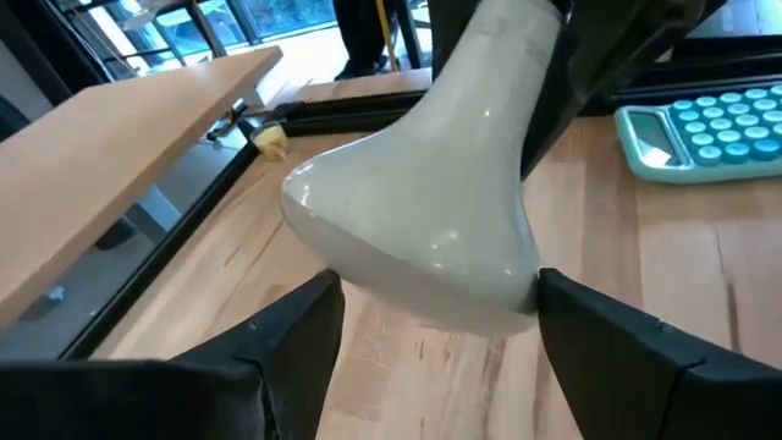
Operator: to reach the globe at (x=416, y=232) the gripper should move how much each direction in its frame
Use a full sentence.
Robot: The fingertips will meet the globe at (x=416, y=232) after a gripper-frame move of 0.5 cm left, 2.1 cm up and 0.9 cm back.
